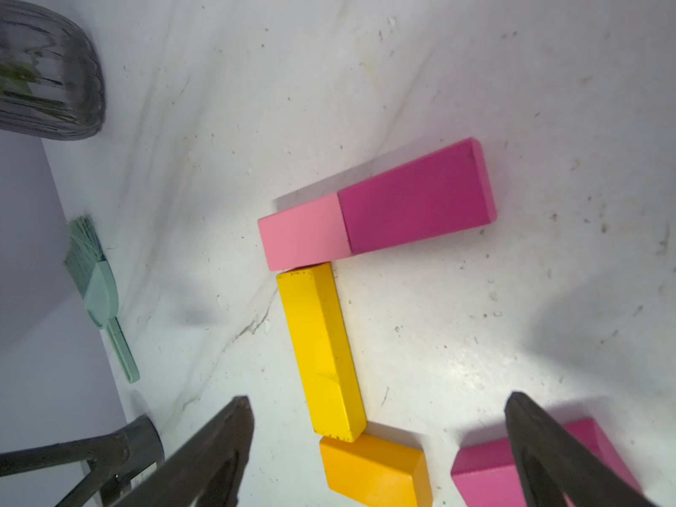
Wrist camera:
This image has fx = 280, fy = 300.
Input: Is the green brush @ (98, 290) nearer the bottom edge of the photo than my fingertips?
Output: no
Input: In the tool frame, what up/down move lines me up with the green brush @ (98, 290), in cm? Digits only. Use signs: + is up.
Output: -11.4
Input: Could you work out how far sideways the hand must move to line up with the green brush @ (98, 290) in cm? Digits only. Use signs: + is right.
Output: -35.0
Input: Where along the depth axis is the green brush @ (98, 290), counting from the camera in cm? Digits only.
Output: 35.5
